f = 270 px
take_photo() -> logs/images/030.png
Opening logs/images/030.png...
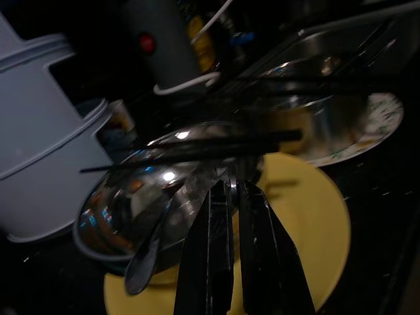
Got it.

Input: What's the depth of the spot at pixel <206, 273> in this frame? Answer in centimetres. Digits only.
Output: 6.5
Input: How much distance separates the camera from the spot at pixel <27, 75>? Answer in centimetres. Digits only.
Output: 30.1
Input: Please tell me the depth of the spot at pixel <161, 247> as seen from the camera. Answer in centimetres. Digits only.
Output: 15.4
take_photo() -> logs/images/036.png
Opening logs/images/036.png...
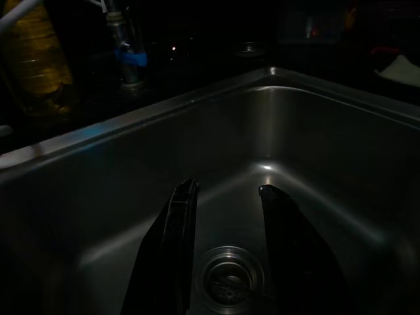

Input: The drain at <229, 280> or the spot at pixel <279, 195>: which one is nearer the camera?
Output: spot at pixel <279, 195>
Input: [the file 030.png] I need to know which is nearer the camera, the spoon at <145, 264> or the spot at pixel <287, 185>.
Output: spoon at <145, 264>
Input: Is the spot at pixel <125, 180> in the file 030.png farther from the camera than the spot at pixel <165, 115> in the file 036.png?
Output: No.
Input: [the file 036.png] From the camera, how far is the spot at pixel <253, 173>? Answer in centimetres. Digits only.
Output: 53.1
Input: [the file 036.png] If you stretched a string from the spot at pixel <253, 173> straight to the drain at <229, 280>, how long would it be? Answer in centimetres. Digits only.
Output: 20.8
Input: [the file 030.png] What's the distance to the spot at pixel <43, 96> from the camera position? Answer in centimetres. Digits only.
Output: 31.3
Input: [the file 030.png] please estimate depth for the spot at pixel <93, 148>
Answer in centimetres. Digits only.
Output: 36.0
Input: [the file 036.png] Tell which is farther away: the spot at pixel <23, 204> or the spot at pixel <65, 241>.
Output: spot at pixel <65, 241>
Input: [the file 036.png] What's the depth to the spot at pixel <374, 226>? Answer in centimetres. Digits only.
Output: 41.8
